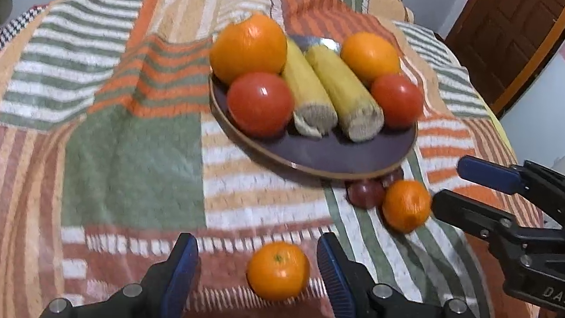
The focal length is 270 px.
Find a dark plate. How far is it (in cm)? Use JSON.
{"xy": [328, 155], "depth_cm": 19.4}
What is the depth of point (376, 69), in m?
0.218
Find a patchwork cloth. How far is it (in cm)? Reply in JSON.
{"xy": [127, 160], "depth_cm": 17.1}
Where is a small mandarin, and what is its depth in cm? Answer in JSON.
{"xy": [278, 271], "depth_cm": 12.9}
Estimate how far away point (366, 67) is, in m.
0.220
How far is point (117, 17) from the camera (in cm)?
26.8
